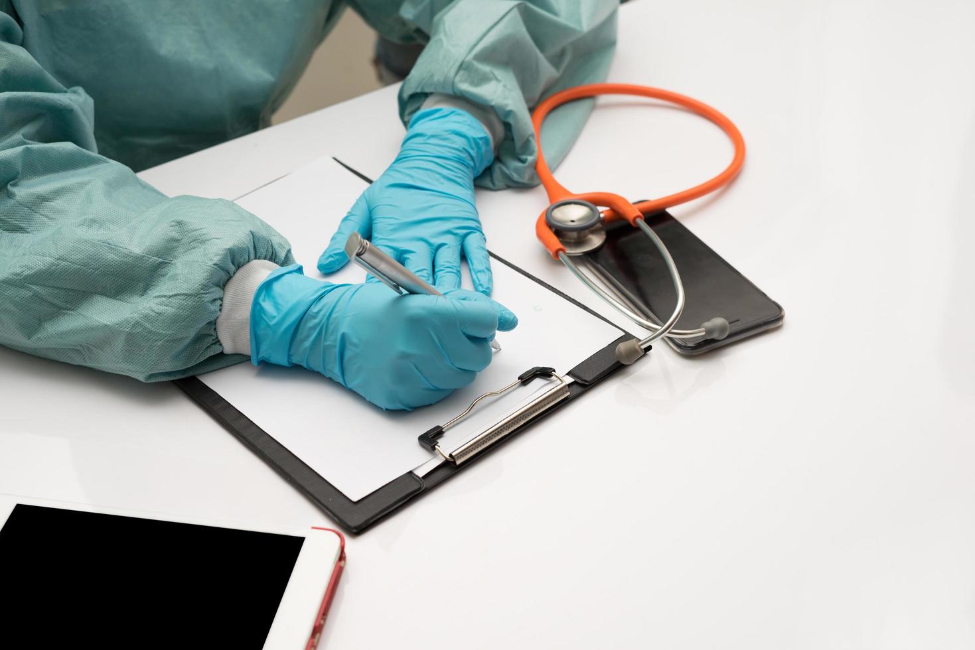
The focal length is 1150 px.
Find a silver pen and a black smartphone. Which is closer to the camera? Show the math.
Silver pen: at (388, 270), depth ≈ 70.8 cm
Black smartphone: at (697, 278), depth ≈ 86.8 cm
Depths: 70.8 < 86.8
Closer: silver pen
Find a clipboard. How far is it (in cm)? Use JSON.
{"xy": [432, 440], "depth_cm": 73.7}
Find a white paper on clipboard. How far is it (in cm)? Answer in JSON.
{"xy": [340, 410], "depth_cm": 77.1}
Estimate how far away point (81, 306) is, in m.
0.79
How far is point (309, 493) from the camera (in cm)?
71.2
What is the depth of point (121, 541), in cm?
66.5
